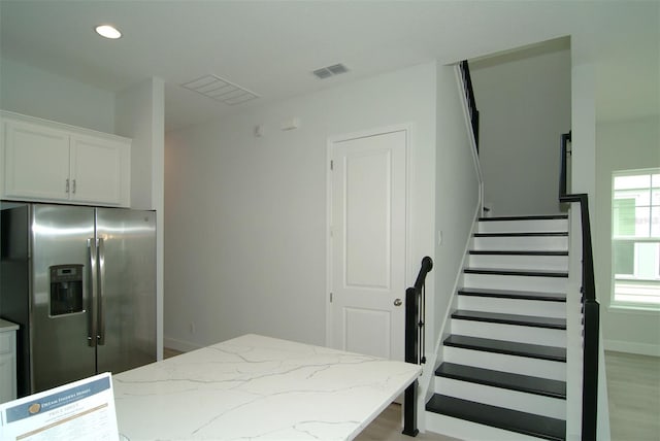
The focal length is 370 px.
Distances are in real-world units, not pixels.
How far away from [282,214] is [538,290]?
254 cm

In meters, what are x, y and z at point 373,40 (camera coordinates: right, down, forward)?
(0.31, -1.28, 2.62)

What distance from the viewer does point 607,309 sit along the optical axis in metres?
4.73

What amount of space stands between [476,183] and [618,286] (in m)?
2.39

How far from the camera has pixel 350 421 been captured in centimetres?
108

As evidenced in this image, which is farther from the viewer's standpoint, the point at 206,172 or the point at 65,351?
the point at 206,172

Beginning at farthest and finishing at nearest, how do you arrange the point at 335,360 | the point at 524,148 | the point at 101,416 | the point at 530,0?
the point at 524,148
the point at 530,0
the point at 335,360
the point at 101,416

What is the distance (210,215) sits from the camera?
437 centimetres

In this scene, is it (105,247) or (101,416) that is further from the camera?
(105,247)

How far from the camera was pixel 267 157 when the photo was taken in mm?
3908

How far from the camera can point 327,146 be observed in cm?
347

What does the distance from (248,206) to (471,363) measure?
2.65 meters

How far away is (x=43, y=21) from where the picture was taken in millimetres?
2389

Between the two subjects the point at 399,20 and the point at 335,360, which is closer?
the point at 335,360

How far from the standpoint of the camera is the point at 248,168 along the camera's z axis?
4.06 meters

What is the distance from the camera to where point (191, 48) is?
2748mm

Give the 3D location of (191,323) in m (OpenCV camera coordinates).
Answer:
(-1.69, 1.25, 4.49)

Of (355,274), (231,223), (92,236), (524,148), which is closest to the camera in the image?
(92,236)

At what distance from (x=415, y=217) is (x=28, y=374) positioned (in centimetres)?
287

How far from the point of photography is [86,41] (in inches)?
104

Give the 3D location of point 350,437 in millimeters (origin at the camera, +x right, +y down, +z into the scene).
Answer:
(55, 594, 1010)

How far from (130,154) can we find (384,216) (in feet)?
7.84

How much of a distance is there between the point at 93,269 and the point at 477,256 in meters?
3.49
